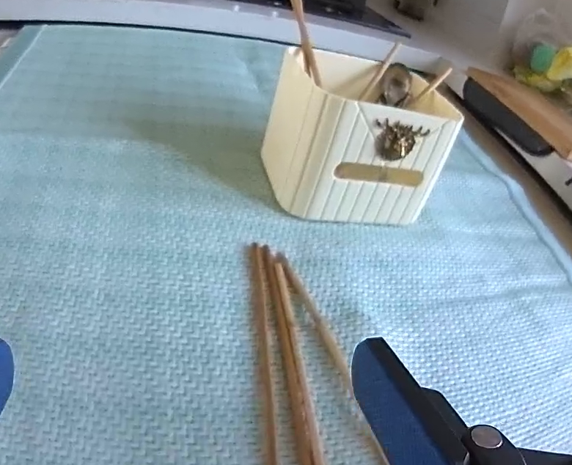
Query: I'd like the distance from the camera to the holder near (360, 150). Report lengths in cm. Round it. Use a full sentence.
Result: Looking through the camera, the holder near (360, 150) is about 38 cm away.
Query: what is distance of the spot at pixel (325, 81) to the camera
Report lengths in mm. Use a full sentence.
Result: The distance from the camera to the spot at pixel (325, 81) is 457 mm.
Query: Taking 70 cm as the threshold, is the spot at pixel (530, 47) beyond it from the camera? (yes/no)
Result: yes
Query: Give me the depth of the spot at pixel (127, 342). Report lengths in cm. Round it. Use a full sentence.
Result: The spot at pixel (127, 342) is at a depth of 27 cm.
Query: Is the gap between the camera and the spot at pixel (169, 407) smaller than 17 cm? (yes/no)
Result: no
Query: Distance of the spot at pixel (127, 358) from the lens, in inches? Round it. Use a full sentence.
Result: The spot at pixel (127, 358) sits 10 in from the camera.
